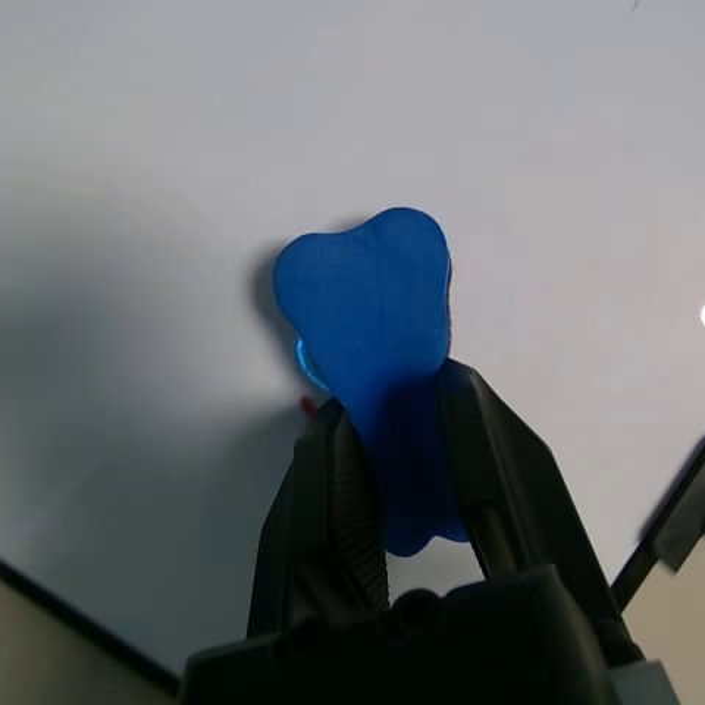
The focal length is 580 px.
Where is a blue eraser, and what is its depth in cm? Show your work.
Pixel: (372, 331)
Endpoints: (350, 229), (433, 536)
Apparent size = √((433 − 350)² + (536 − 229)²) = 318 px
Actual size ≈ 7.3 cm
Depth = focal length × actual size ÷ apparent size = 580 × 7.3 ÷ 318 = 13.3 cm
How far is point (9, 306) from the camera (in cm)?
16.7
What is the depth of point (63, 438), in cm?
16.9
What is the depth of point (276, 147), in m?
0.16
